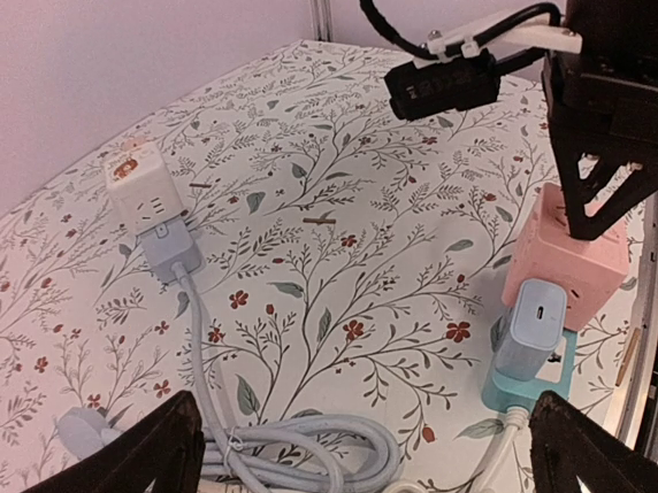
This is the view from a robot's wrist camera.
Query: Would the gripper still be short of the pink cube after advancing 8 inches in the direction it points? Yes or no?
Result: no
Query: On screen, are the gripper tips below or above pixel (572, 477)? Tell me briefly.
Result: In the picture, the gripper tips are above pixel (572, 477).
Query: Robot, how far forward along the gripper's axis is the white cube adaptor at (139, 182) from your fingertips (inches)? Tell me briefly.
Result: Close to 8.4 inches.
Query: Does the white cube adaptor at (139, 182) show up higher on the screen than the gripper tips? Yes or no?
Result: Yes.
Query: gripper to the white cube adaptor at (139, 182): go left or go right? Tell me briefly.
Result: Left, judging by the image.
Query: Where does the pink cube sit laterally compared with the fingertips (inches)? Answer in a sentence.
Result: My estimate is 4.6 inches to the right.
